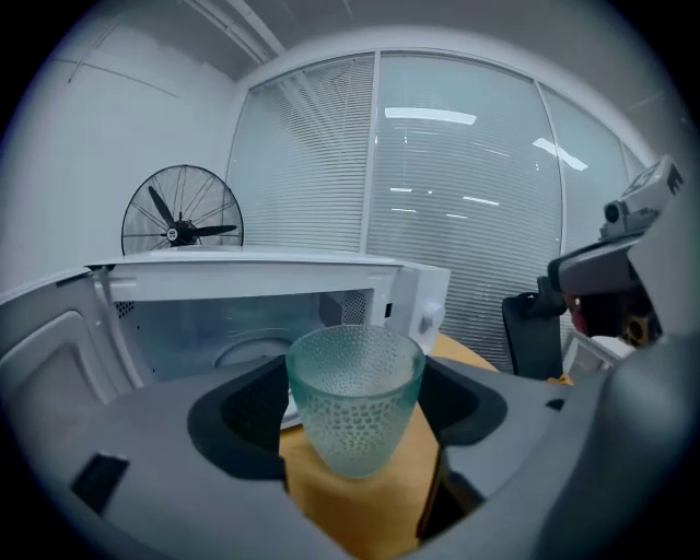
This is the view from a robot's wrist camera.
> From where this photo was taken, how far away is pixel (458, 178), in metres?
0.618 m
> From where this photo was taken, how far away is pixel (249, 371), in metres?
0.074 m
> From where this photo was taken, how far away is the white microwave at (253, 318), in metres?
0.363 m
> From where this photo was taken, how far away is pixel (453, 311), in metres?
0.721 m
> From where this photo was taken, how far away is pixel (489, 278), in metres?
0.651 m
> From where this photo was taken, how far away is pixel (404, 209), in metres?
0.710 m
